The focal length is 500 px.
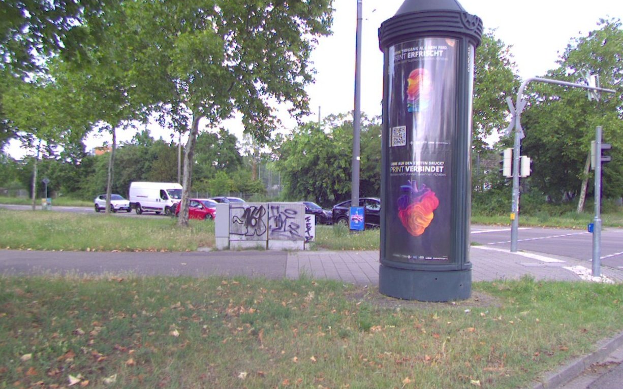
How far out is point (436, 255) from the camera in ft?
25.8

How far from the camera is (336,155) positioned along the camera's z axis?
156ft

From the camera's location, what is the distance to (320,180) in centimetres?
4743

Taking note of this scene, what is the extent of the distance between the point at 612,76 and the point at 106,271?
37041 mm

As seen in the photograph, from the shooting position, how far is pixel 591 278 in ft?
33.4

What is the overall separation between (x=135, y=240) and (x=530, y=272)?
36.5 feet

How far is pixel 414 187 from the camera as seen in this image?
7.98 meters

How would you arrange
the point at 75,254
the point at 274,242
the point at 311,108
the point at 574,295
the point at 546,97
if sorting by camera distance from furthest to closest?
the point at 546,97
the point at 311,108
the point at 274,242
the point at 75,254
the point at 574,295

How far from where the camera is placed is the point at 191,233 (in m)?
18.9

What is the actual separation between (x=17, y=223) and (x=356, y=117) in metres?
15.9

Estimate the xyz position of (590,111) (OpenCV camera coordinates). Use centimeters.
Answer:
(2017, -576, 3704)

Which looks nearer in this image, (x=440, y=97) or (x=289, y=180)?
(x=440, y=97)

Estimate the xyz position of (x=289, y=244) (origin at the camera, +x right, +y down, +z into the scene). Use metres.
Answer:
(-0.67, 1.49, 15.57)

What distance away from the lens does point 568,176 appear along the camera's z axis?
4902cm

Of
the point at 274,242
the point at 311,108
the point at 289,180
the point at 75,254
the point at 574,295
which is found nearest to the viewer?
the point at 574,295

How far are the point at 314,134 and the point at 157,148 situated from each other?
3534 cm

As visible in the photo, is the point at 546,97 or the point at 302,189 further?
the point at 302,189

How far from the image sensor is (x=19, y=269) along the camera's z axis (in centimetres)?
1058

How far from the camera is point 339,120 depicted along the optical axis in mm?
51541

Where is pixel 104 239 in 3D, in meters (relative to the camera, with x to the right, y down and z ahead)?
(-6.41, 1.35, 15.46)

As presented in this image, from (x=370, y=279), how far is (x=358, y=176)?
31.5 ft

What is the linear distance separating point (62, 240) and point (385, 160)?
11.7 m

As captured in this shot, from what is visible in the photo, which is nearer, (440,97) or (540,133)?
(440,97)
